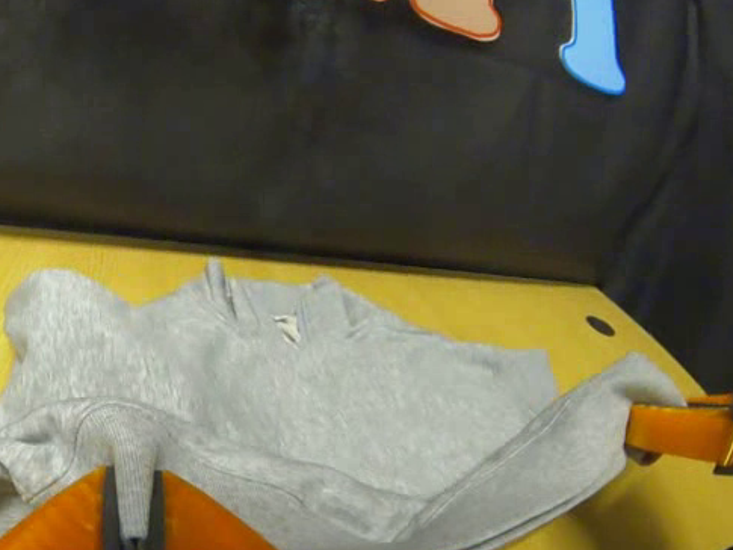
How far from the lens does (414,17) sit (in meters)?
0.438

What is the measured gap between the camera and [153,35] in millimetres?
345

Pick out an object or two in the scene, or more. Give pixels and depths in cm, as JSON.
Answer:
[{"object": "booth wall", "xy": [142, 98], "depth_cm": 37.3}, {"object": "heathered light grey garment", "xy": [322, 402], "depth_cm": 31.3}]

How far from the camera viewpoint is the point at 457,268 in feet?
2.064

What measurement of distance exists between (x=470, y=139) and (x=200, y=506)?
0.516 m

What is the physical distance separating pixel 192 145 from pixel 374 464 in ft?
1.129

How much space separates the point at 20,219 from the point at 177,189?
16.9 cm

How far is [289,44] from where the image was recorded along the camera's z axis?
0.402 metres

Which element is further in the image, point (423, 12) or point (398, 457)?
point (423, 12)

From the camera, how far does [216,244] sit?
48.6 centimetres

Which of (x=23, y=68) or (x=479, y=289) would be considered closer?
(x=23, y=68)

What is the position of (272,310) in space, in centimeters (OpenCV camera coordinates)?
(-7.7, 3.3, 39.6)

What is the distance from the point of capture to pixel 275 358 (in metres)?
0.336

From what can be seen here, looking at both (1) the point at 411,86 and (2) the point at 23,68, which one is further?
(1) the point at 411,86

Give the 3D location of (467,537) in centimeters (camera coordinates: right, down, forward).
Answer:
(7.5, 15.6, 23.2)

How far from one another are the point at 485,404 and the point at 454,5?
0.429m

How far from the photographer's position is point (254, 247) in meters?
0.504

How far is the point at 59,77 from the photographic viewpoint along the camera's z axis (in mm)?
328
